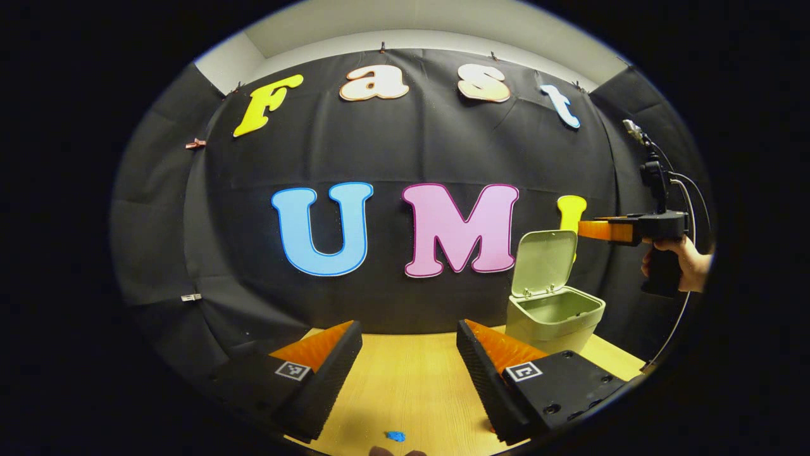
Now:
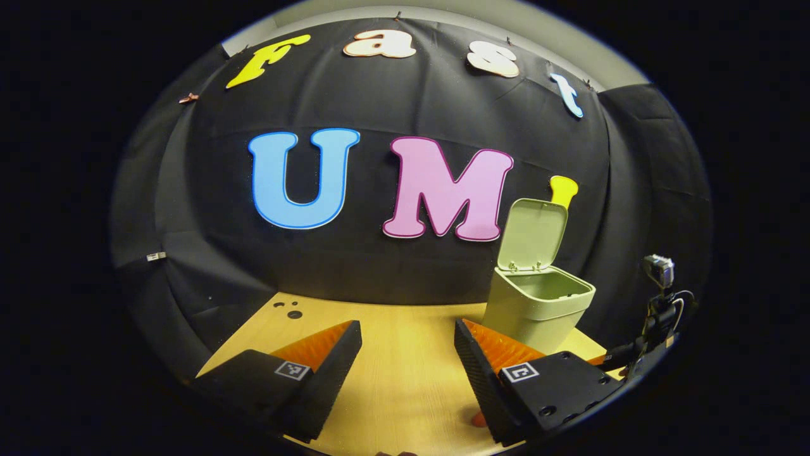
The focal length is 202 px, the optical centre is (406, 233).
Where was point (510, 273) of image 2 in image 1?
[524, 299]
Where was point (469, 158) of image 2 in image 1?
[476, 196]
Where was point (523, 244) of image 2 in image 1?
[535, 271]
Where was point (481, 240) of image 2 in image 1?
[497, 271]
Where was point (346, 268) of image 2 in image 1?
[375, 306]
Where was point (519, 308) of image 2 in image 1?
[530, 330]
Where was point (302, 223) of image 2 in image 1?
[332, 271]
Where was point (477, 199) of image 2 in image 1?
[488, 234]
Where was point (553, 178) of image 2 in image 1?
[560, 200]
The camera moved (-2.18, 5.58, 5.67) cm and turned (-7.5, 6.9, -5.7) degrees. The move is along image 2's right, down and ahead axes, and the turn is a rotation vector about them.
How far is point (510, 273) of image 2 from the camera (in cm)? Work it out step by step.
In image 1: (524, 299)
Lens distortion: too large to triangulate
Depth by eye ≈ 44.8 cm
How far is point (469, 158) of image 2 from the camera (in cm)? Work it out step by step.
In image 1: (476, 196)
Lens distortion: too large to triangulate
Depth by eye ≈ 50.4 cm
